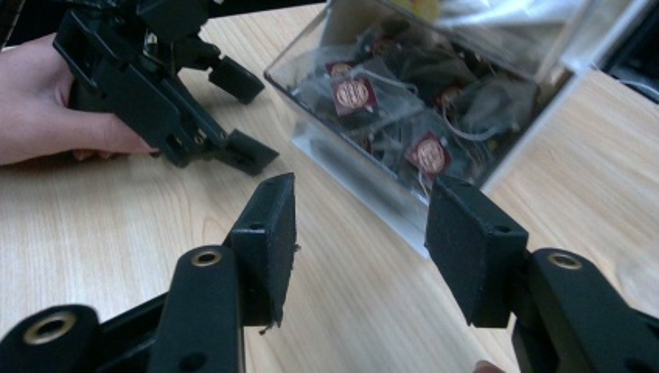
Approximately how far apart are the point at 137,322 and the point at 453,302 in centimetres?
18.3

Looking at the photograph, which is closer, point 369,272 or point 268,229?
point 268,229

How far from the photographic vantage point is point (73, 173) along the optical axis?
22.8 cm

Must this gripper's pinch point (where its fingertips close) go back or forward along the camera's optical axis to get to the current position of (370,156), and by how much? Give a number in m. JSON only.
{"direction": "forward", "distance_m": 0.058}

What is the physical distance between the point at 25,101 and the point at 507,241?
0.235 metres

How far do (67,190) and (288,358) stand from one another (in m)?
0.179

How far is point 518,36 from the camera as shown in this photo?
0.110 metres

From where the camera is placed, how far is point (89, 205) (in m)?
0.214

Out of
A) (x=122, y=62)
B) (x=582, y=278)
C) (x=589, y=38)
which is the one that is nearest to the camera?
(x=582, y=278)

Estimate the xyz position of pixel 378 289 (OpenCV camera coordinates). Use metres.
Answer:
(0.030, 0.062, 0.202)

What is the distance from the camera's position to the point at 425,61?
170 mm

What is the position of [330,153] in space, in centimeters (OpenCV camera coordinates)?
(0.1, -2.5, 25.9)

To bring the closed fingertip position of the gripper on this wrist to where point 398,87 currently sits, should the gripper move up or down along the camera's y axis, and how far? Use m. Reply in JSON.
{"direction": "up", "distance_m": 0.057}

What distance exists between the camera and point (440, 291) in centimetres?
20.5

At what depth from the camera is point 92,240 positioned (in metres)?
0.200

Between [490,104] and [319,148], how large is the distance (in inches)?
5.35

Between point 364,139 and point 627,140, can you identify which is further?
point 627,140

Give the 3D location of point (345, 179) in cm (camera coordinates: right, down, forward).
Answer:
(1.2, -0.5, 24.8)

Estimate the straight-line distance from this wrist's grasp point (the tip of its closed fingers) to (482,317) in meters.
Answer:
0.050

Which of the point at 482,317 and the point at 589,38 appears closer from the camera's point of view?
the point at 482,317

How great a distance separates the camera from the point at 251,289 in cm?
7.5

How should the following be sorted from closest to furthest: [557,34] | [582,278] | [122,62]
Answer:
[582,278]
[557,34]
[122,62]

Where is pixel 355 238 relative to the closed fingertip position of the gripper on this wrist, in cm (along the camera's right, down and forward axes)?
(0.8, 2.8, 10.9)

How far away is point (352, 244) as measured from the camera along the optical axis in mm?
219

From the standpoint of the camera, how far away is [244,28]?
0.368m

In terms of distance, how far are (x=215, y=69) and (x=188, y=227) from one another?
0.132 meters

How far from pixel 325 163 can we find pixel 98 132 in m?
0.144
